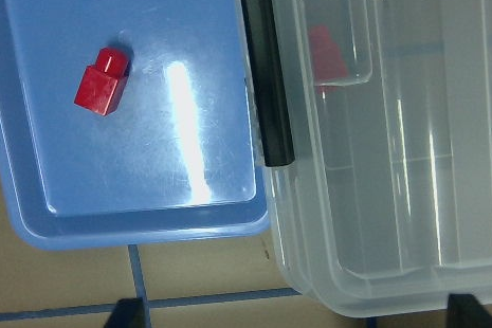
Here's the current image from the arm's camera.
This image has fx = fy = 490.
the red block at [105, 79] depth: 0.43 meters
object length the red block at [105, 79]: 0.06 meters
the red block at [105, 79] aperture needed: 0.04 meters
